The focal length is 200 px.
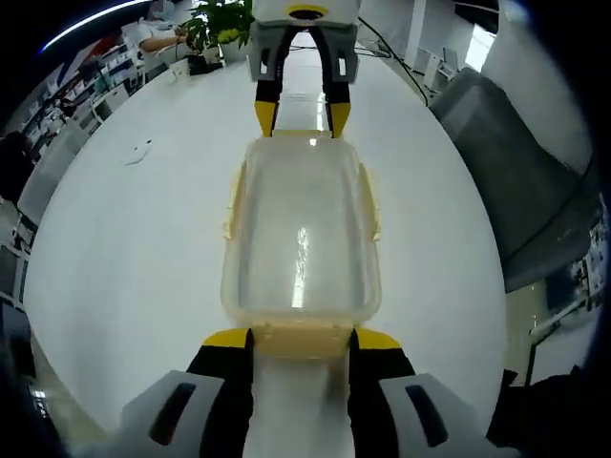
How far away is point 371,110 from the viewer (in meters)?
0.301

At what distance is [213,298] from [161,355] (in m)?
0.087

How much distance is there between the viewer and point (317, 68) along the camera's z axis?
0.420 m

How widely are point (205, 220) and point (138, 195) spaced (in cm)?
14.3

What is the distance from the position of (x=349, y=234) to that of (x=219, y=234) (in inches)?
4.90

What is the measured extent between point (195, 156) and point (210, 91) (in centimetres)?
28.1

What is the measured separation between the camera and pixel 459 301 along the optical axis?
0.511ft

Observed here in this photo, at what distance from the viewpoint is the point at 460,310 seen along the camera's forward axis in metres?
0.151

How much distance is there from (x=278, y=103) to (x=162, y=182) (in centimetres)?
18.9

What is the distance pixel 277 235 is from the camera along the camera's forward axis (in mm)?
166

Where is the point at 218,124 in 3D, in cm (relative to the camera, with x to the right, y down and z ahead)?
(-14.0, -18.7, 27.9)

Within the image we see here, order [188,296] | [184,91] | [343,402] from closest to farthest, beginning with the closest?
1. [343,402]
2. [188,296]
3. [184,91]

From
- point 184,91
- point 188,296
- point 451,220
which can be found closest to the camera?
point 188,296

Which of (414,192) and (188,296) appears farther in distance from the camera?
(414,192)

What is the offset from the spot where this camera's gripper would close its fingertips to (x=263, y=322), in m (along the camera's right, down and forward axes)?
(-0.021, 0.001, -0.014)

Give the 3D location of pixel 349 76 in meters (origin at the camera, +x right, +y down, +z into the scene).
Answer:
(0.043, -0.145, 0.137)

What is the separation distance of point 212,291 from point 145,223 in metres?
0.135

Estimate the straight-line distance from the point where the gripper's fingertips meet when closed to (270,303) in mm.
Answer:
25

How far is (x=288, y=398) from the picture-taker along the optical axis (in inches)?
4.94

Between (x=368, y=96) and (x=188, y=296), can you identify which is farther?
(x=368, y=96)

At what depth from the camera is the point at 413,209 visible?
0.668 ft

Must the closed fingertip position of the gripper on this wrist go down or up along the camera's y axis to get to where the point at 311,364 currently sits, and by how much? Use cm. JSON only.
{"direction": "down", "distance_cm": 5.3}

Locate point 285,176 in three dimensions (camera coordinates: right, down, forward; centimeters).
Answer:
(-1.6, -6.0, 19.5)

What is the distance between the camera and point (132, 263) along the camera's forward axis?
0.173 metres

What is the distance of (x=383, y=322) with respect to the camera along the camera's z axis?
0.153 m

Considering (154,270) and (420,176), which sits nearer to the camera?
(154,270)

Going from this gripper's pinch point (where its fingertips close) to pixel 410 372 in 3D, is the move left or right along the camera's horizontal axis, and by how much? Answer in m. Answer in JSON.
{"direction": "right", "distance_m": 0.046}
